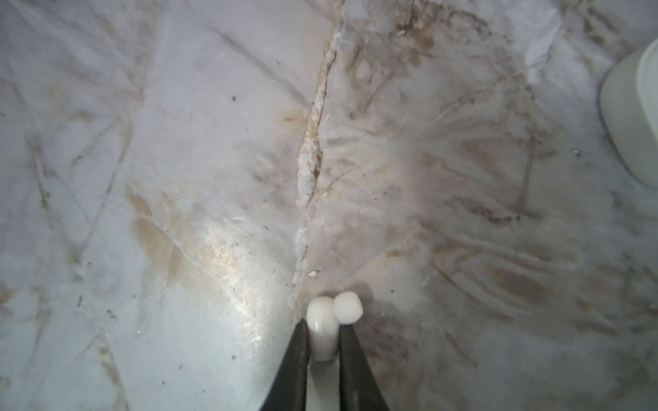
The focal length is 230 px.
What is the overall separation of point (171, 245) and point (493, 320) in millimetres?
144

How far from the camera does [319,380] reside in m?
0.10

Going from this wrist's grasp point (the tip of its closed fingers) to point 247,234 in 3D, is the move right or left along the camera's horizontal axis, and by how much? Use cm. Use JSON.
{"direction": "left", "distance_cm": 3.4}

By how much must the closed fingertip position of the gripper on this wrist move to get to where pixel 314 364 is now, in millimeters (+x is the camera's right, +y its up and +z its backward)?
(-5, -14, -4)

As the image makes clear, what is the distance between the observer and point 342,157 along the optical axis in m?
0.10

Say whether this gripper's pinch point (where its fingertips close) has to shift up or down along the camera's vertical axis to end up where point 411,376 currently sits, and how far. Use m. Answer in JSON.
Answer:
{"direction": "down", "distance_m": 0.018}

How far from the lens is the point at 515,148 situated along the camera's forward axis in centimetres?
10.2

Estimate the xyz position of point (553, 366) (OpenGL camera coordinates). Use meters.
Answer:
(0.097, -0.064, -0.097)

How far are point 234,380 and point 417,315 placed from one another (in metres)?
0.08

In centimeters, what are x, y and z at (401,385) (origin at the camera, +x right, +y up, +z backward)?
(3.3, -7.2, -9.8)

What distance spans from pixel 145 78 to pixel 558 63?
0.19m

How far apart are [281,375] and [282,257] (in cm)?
4.3

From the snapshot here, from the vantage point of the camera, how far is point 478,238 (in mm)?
100

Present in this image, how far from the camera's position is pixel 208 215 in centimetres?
10.3

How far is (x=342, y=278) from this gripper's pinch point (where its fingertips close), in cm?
2.2

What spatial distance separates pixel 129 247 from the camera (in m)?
0.10

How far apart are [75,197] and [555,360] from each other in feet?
0.73

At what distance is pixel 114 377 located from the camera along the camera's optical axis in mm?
100

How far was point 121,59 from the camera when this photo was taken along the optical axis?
10.8cm

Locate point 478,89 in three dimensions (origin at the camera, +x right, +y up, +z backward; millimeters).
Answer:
(70, 48, -104)

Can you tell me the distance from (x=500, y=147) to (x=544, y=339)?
7.9cm

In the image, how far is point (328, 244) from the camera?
0.333 feet
